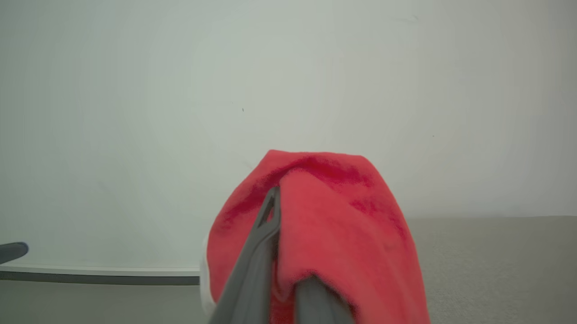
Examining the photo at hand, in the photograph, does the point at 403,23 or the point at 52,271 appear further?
the point at 52,271

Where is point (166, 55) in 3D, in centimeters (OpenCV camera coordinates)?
(-29.5, -30.8, 53.5)

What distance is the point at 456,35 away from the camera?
0.53 m

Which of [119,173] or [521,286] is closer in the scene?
[521,286]

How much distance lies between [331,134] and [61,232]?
90.7cm

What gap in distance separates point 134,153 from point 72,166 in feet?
0.64

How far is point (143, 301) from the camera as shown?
0.71 metres

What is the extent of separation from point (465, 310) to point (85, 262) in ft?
3.39

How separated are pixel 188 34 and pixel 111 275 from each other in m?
0.81

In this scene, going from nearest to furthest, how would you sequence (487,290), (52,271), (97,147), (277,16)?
1. (487,290)
2. (277,16)
3. (97,147)
4. (52,271)

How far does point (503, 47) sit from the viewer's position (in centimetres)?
53.5

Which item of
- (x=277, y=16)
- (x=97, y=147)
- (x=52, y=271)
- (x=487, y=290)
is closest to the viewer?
(x=487, y=290)

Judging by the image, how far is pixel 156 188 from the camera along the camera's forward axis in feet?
2.12

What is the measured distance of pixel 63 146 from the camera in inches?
23.53

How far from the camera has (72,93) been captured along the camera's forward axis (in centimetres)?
55.4

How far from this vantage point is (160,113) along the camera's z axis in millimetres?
580

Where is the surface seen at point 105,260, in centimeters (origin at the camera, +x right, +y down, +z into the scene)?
(-60.8, 27.7, 72.6)

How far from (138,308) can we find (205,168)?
50.9 centimetres

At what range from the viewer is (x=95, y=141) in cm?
59.6

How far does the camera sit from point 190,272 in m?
0.75

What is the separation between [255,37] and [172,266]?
75.0 cm

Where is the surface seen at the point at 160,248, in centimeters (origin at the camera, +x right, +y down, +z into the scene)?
(-41.0, 22.7, 71.7)

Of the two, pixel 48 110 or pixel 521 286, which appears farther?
pixel 48 110
